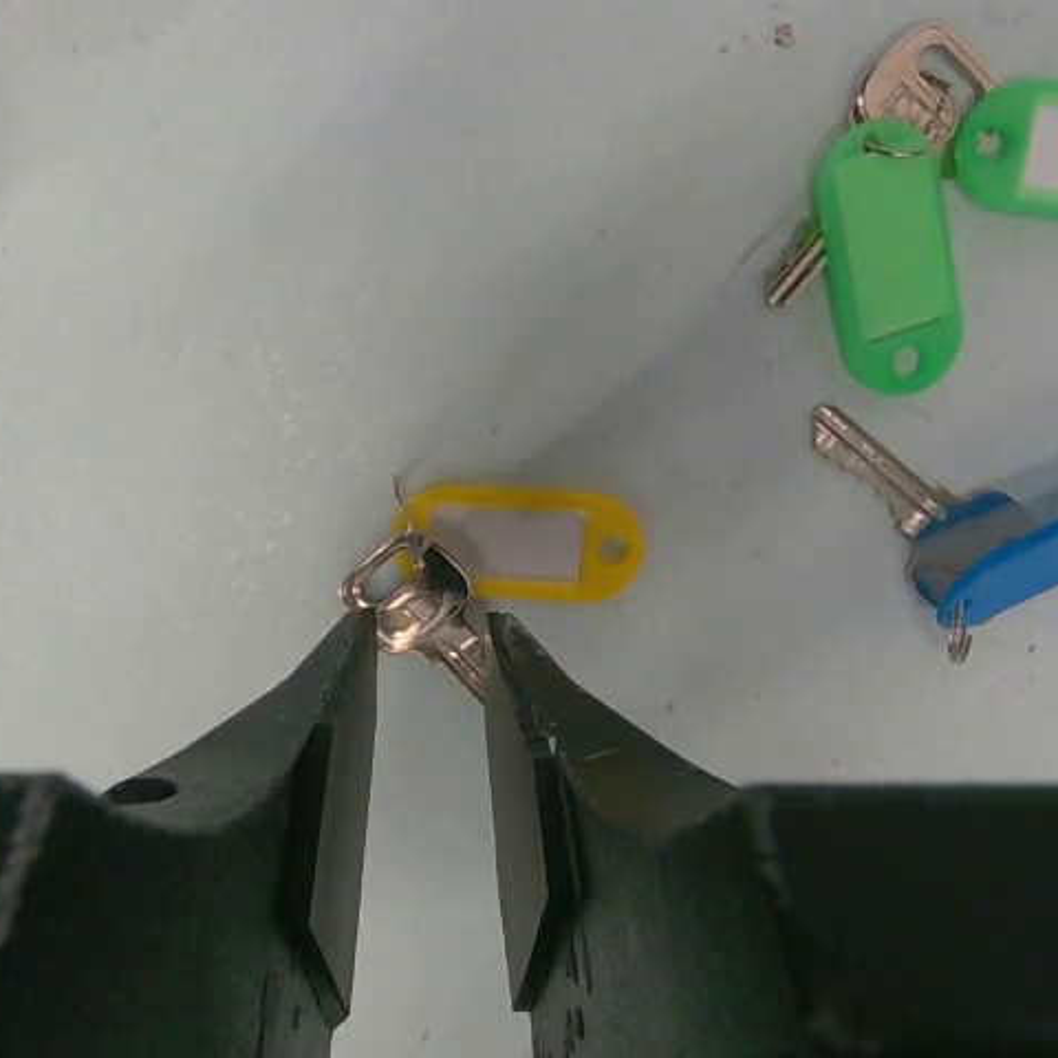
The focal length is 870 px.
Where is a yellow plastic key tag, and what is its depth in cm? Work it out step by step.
Pixel: (545, 545)
Endpoints: (434, 539), (645, 550)
Size in the image = √((645 − 434)² + (550 − 539)²) = 211 px
True size ≈ 4.1 cm
Depth = focal length × true size / size in the image = 870 × 4.1 / 211 = 16.9 cm
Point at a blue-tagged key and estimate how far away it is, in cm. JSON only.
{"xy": [981, 556], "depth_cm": 15.6}
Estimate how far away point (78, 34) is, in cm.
15.9
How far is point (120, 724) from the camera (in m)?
0.18
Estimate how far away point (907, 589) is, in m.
0.17
